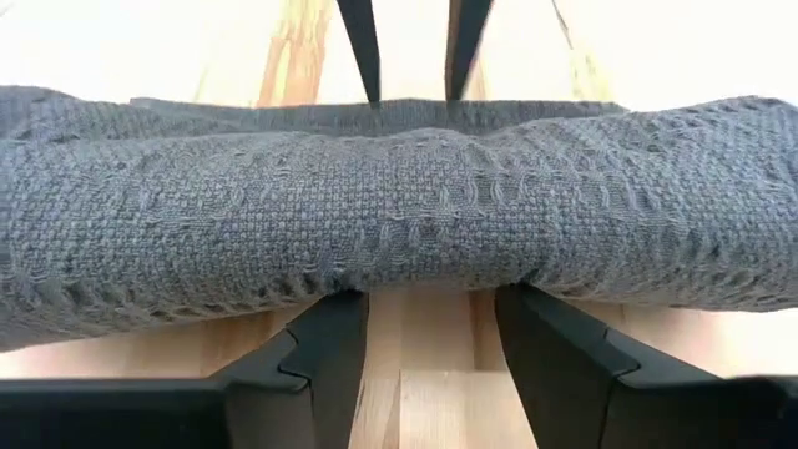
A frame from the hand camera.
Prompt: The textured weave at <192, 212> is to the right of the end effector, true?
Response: nope

